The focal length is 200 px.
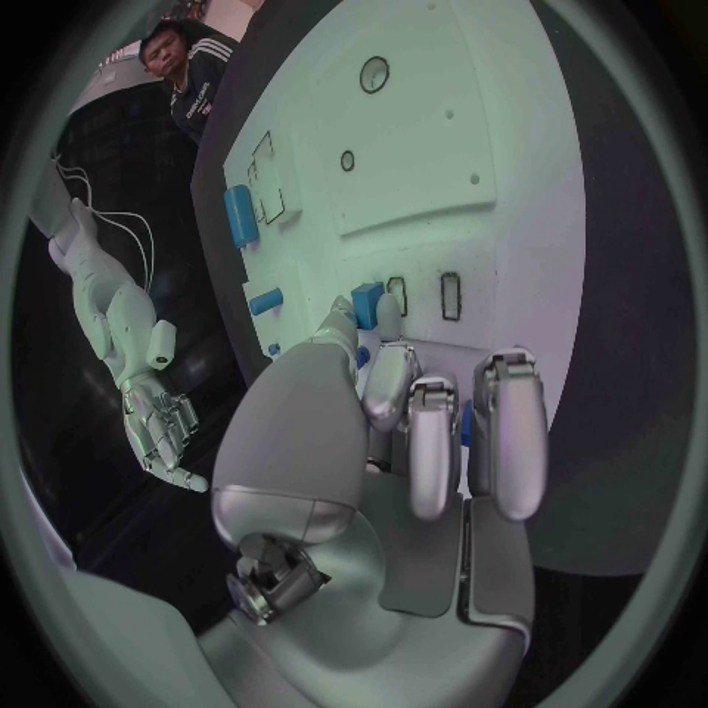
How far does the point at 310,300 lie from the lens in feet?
0.654

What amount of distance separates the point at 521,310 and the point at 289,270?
200mm

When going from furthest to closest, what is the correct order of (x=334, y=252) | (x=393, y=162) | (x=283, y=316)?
(x=283, y=316) > (x=334, y=252) > (x=393, y=162)

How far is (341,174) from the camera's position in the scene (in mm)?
120

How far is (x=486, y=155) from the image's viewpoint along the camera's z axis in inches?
2.75

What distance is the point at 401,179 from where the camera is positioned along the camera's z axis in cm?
9.9

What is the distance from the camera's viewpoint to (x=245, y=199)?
7.38 inches

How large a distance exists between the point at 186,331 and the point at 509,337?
112.4 centimetres

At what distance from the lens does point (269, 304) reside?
205 mm

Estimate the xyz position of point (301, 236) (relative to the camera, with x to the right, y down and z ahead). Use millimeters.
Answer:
(-53, -90, 173)

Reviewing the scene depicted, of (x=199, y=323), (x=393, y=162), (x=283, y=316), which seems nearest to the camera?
(x=393, y=162)

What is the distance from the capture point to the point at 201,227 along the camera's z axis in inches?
14.13

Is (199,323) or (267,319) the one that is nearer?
(267,319)

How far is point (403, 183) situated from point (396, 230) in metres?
0.026

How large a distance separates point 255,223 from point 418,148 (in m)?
0.199

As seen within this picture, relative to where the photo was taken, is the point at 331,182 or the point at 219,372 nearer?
the point at 331,182

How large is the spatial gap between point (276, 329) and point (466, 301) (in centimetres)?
22.3

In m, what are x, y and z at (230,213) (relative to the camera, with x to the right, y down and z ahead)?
(-0.149, -0.134, 0.186)

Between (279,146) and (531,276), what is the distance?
8.04 inches

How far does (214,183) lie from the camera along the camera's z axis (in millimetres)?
254

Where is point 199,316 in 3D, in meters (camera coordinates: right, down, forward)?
(-0.763, -0.152, 0.789)

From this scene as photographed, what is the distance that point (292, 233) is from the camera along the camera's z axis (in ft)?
0.587

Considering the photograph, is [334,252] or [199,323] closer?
[334,252]
